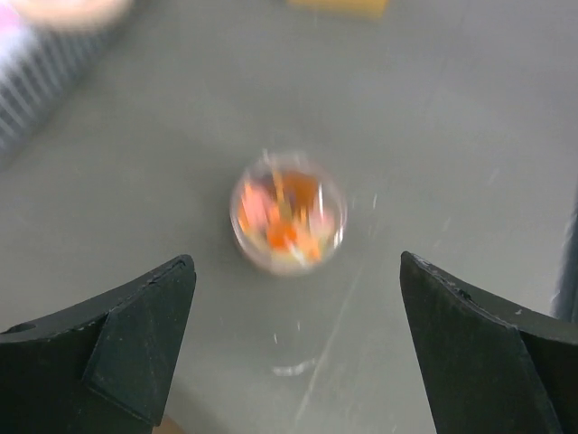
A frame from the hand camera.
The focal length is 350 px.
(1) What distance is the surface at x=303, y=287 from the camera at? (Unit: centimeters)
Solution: 29 cm
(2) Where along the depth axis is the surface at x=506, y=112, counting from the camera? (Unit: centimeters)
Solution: 37 cm
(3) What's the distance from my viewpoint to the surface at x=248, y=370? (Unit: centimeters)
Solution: 27 cm
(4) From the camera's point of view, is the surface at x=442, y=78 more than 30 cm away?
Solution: Yep
